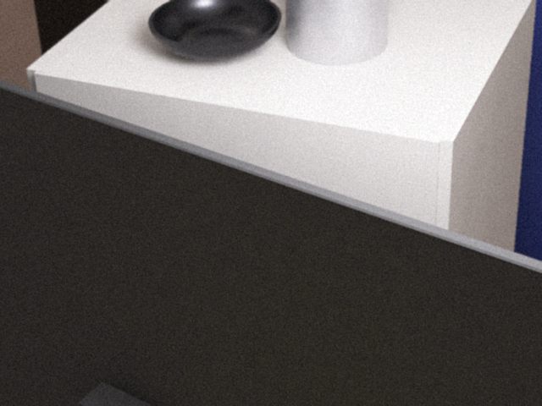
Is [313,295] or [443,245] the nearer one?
[443,245]

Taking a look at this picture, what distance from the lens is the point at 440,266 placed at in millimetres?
613

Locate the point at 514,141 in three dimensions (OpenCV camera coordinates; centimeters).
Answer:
(20.8, -5.2, 105.1)

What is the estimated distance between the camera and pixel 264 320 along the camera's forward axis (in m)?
0.71

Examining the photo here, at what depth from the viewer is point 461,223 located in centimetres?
89.8

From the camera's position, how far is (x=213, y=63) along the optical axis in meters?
0.93

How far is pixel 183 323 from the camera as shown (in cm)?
76.0

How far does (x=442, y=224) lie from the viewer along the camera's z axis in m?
0.86

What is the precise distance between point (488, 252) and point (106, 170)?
25.0 centimetres

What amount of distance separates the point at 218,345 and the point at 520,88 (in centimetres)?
41.2

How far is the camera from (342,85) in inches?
35.10

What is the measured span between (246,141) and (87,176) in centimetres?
16.8

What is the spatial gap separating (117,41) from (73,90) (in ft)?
0.23

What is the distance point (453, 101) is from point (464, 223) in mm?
99

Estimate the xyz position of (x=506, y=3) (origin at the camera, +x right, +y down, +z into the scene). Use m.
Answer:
(0.191, -0.162, 0.998)

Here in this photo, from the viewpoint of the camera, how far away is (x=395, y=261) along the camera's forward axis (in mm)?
630

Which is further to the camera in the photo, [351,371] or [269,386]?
[269,386]

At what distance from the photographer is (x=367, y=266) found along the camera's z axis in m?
0.64

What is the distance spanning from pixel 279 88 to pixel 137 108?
0.11m

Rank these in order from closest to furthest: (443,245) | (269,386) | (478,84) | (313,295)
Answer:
(443,245) < (313,295) < (269,386) < (478,84)

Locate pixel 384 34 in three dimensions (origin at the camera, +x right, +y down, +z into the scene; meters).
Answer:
(0.086, -0.127, 0.928)

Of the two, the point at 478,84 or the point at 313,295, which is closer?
the point at 313,295

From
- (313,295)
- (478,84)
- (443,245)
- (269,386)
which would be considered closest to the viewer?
(443,245)
